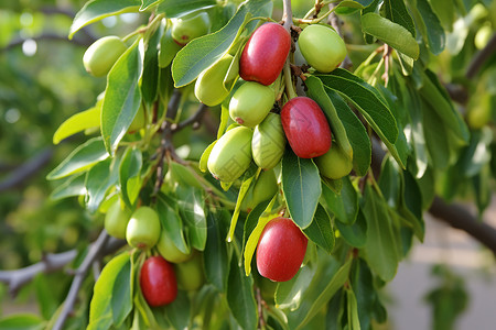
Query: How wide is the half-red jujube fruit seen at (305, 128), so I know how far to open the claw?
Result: 0.8 inches wide.
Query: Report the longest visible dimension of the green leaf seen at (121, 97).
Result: Around 2.6 inches, longest side.
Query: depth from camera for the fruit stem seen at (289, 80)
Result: Around 16.2 inches.
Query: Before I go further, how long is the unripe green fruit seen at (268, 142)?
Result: Somewhere around 1.0 inches.
